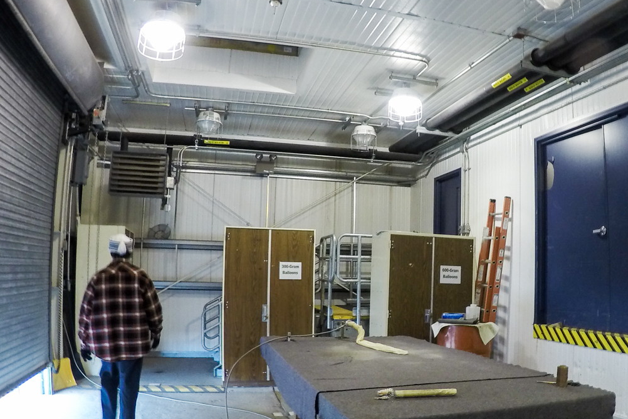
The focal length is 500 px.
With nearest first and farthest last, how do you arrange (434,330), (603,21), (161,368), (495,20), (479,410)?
(479,410) < (603,21) < (495,20) < (434,330) < (161,368)

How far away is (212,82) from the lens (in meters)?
5.87

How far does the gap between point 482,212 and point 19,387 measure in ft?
17.5

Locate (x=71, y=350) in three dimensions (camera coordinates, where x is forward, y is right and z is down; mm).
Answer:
(6579, -2761, 1720)

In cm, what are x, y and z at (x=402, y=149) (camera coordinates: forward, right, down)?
(777, 145, -92)

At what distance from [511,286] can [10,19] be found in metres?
5.22

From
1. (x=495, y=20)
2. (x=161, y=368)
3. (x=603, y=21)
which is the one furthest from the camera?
(x=161, y=368)

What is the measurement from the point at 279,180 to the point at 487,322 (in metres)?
4.38

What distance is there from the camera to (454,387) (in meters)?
2.24

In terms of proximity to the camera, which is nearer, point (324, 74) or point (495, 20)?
point (495, 20)

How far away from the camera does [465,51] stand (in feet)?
15.9

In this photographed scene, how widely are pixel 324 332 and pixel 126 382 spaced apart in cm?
320

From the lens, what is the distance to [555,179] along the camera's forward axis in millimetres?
5010

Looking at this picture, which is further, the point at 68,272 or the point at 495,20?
the point at 68,272

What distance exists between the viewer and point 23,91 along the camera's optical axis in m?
4.99

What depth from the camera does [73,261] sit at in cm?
690

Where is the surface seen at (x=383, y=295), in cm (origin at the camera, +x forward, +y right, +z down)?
(613, 91, 109)

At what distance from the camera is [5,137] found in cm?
470

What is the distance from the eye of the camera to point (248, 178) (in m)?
8.59

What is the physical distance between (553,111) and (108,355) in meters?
4.72

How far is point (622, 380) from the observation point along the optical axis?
151 inches

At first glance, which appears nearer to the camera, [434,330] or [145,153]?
[434,330]

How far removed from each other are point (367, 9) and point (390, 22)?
11.6 inches
